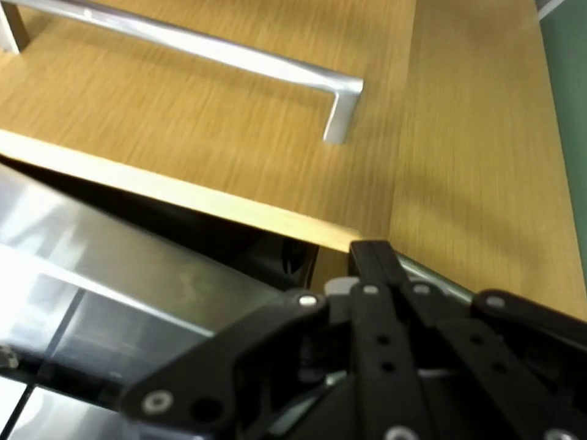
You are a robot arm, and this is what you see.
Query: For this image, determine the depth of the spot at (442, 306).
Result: The spot at (442, 306) sits about 11.9 centimetres away.
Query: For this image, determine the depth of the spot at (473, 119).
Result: The spot at (473, 119) sits about 49.0 centimetres away.
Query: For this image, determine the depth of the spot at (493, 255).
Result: The spot at (493, 255) sits about 40.7 centimetres away.
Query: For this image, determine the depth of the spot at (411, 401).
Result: The spot at (411, 401) sits about 7.7 centimetres away.
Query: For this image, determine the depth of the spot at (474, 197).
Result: The spot at (474, 197) sits about 43.0 centimetres away.
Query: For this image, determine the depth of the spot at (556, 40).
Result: The spot at (556, 40) sits about 68.1 centimetres away.
